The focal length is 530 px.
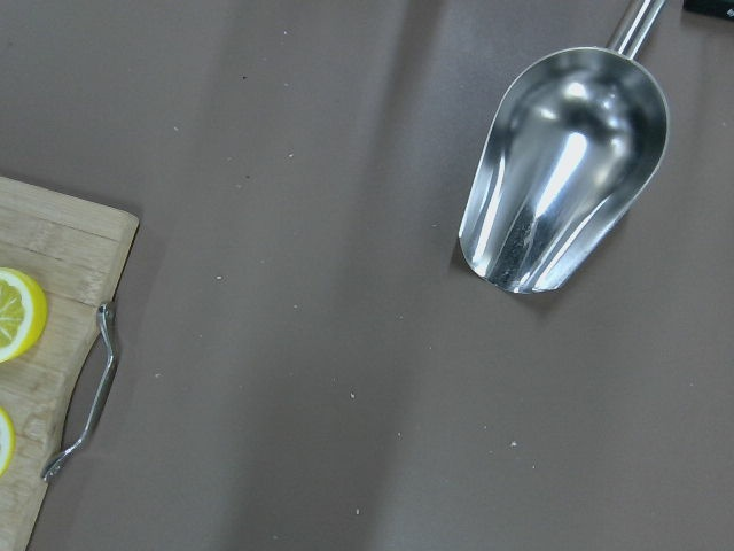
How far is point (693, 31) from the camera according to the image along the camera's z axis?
353 millimetres

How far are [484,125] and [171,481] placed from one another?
1.009 ft

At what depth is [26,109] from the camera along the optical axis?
38.4cm

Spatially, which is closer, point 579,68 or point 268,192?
point 579,68

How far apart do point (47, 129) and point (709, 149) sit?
45.3cm

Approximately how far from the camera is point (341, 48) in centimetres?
37.2

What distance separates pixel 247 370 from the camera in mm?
343

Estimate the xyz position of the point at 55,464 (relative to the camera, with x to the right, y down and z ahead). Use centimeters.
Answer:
(-19.7, 12.0, 33.4)

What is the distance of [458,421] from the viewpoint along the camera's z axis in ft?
1.07

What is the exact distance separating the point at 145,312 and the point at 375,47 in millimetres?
240

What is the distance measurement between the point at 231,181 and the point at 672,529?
0.35 metres

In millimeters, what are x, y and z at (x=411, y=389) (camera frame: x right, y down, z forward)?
(27, 73, 333)

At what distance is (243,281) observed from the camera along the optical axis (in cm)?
35.2

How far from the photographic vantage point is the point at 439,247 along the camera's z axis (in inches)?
13.58

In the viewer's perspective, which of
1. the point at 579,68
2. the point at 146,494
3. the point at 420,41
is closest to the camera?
the point at 579,68

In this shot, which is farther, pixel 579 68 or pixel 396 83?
pixel 396 83

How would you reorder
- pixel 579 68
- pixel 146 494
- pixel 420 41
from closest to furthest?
pixel 579 68 < pixel 146 494 < pixel 420 41

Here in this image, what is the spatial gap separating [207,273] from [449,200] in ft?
0.55

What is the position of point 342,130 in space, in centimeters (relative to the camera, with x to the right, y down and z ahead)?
(-1.8, -9.8, 36.2)

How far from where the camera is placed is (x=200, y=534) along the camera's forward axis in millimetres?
330

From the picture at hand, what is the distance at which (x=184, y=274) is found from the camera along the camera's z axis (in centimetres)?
35.6

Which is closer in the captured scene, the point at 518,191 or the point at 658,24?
the point at 518,191

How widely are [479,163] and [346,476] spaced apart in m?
0.21
